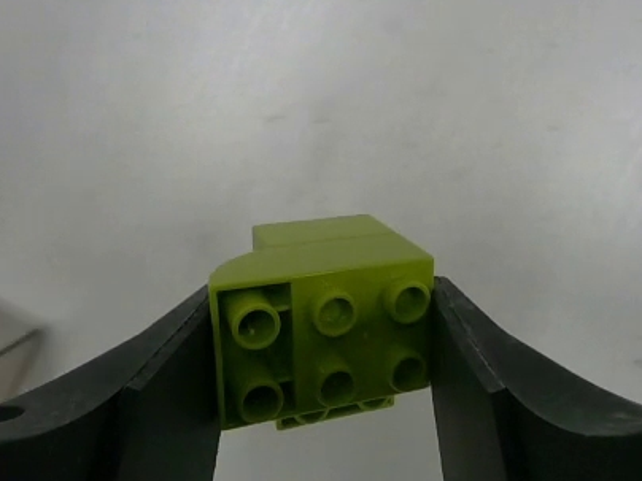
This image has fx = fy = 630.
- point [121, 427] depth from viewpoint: 0.075 meters
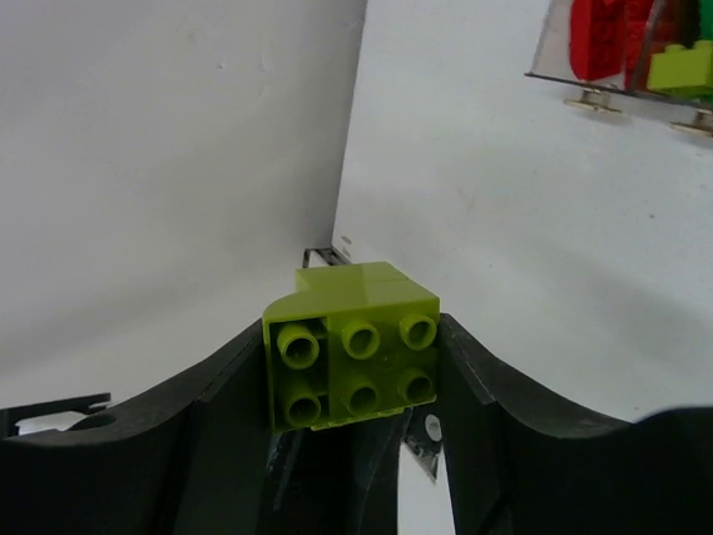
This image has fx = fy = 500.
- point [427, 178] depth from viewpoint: 0.545 meters
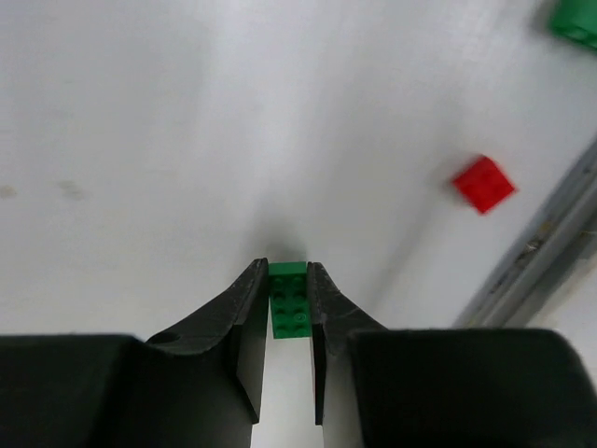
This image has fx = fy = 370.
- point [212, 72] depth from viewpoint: 0.127 meters
